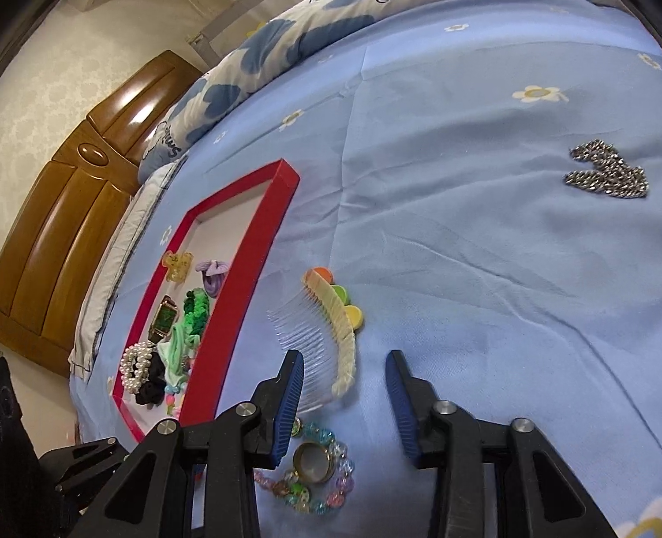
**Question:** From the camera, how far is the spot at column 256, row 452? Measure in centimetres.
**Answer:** 6.1 centimetres

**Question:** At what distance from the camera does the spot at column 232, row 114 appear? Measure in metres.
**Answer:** 0.706 metres

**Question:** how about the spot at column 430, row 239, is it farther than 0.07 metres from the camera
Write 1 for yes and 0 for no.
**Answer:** 1

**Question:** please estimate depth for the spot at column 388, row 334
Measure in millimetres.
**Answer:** 127 millimetres

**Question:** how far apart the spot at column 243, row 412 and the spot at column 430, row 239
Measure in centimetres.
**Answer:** 12.3 centimetres

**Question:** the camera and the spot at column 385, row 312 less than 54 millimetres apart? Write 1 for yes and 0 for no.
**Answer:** 0

